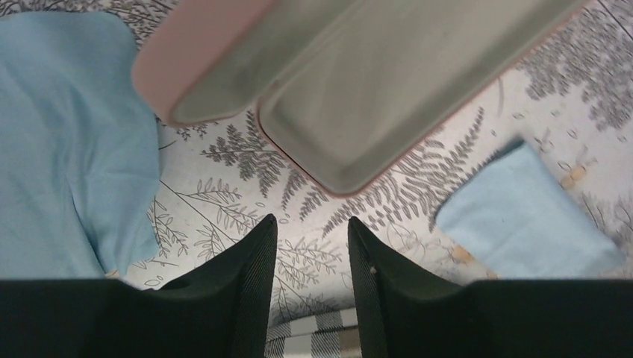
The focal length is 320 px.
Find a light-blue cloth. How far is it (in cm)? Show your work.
Position in the image: (510, 216)
Edges: (490, 269), (571, 200)
Span in pixels = sqrt((571 - 490)**2 + (269 - 200)**2) = 106 px
Physical span ~ 6.6 cm
Distance = focal length * physical span / span in pixels = 320 * 6.6 / 106 = 19.9 cm
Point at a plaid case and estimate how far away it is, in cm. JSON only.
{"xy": [319, 335], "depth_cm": 19.5}
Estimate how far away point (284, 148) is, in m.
0.164
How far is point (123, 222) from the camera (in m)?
0.166
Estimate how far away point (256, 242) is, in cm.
11.0
